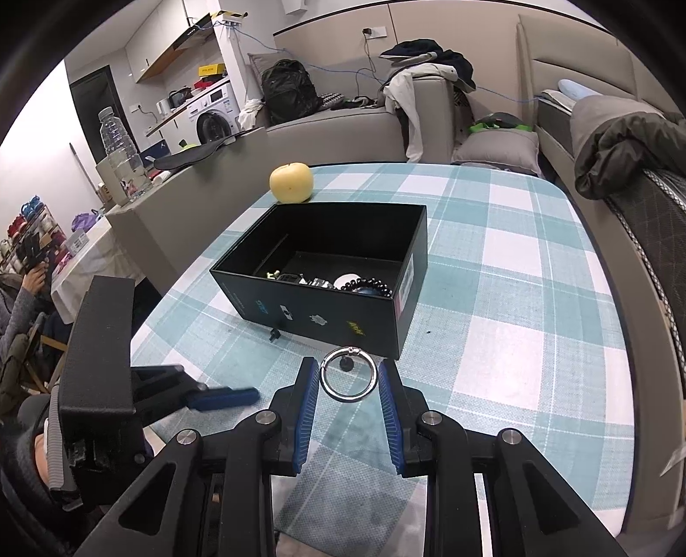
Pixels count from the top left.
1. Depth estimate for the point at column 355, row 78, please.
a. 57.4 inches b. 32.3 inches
a
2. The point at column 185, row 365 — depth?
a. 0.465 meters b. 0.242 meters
b
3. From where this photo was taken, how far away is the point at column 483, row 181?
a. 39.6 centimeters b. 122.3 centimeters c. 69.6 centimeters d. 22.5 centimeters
a
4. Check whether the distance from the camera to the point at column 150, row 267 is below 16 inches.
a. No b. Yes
a
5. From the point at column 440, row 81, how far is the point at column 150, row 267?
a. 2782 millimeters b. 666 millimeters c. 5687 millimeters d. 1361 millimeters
d
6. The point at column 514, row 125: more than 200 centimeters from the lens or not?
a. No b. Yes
a
